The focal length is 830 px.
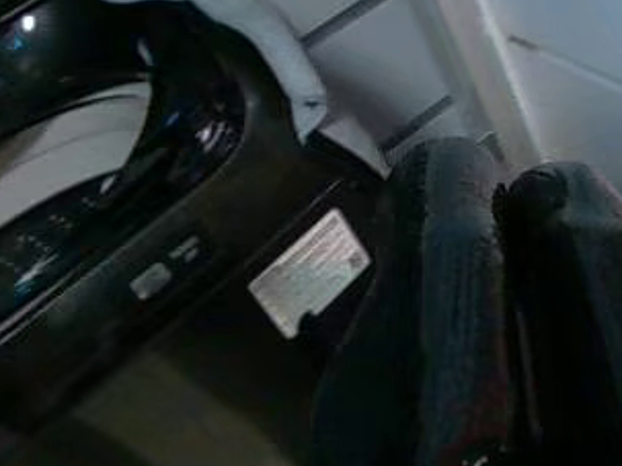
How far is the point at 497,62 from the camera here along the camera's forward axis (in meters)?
0.36

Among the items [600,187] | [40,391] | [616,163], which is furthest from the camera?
[40,391]

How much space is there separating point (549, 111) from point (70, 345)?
268mm

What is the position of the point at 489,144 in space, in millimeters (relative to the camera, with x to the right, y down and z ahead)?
(88, -43, 402)

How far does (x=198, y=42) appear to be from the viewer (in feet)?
1.72

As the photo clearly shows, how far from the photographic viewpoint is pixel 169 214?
1.463ft

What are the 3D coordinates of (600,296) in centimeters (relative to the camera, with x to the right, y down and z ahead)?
(2.3, 0.5, 6.5)

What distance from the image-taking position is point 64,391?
0.47 metres

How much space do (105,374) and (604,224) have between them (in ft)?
1.39

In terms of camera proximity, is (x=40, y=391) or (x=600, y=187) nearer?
(x=600, y=187)

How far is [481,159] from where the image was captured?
0.304ft

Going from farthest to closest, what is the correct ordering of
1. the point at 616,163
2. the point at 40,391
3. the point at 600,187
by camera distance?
1. the point at 40,391
2. the point at 616,163
3. the point at 600,187

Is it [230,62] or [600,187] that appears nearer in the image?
[600,187]

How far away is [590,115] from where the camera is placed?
32.2 cm

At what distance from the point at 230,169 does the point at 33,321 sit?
123 millimetres

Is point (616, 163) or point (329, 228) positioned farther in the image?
point (329, 228)

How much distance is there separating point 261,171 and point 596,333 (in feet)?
1.29

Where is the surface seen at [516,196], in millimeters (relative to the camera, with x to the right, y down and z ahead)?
(22, -4, 87)

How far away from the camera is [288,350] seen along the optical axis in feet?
1.63

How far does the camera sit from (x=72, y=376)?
46.3 cm

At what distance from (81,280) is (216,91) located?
13.0 centimetres

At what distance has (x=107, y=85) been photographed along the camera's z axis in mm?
677
